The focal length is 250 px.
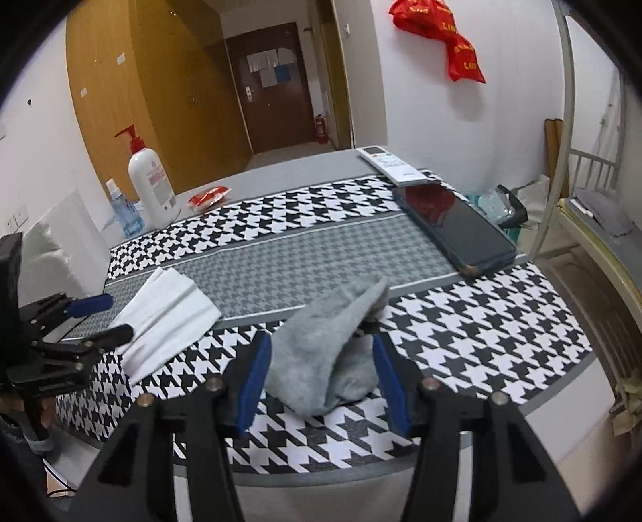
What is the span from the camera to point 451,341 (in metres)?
0.153

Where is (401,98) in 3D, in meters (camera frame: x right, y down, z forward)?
(0.408, -0.891, 0.977)

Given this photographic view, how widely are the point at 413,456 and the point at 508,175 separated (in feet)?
6.274

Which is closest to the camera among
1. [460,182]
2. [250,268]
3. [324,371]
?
[324,371]

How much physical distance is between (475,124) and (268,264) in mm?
1534

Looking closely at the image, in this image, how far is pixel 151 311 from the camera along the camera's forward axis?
0.699ft

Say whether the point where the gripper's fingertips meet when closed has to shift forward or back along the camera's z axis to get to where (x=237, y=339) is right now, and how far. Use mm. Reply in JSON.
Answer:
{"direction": "forward", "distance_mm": 55}

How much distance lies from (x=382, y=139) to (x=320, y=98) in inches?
101.43

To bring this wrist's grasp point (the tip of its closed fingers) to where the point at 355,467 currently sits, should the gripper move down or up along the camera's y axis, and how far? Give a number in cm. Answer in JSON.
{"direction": "down", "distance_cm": 7.3}

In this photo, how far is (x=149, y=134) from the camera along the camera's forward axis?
3.287ft

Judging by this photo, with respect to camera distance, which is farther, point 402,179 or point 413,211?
point 402,179

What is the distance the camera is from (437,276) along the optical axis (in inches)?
7.82

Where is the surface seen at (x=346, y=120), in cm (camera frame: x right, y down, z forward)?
(27.1, -168.8, 234.0)

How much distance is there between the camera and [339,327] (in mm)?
134

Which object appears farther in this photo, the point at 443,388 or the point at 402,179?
the point at 402,179

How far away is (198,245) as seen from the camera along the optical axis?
0.300 meters

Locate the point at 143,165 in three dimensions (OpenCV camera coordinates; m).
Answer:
(-0.291, -0.176, 0.294)

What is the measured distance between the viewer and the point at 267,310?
202mm

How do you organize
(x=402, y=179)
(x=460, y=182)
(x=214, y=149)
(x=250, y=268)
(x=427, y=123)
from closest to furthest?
(x=250, y=268) → (x=402, y=179) → (x=427, y=123) → (x=460, y=182) → (x=214, y=149)

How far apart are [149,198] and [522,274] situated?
0.521 meters

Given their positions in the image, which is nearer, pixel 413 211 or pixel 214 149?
pixel 413 211

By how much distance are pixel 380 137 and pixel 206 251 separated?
50.87 inches

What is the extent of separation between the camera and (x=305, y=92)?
2902mm

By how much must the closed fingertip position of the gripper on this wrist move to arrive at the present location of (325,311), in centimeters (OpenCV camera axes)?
(0.1, -1.3, 2.3)

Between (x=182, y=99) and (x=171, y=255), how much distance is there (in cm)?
183.6

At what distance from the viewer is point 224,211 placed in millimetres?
360

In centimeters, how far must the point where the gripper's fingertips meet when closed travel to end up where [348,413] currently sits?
5.1
